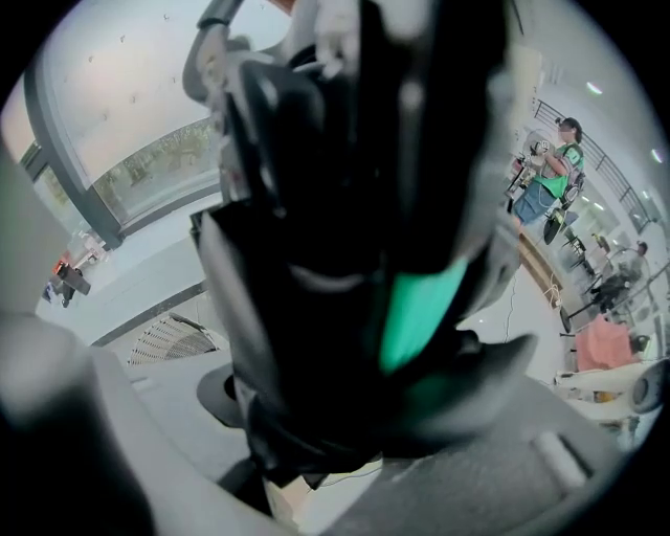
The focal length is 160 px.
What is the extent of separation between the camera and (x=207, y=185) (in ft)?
2.444

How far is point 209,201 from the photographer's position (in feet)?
2.353
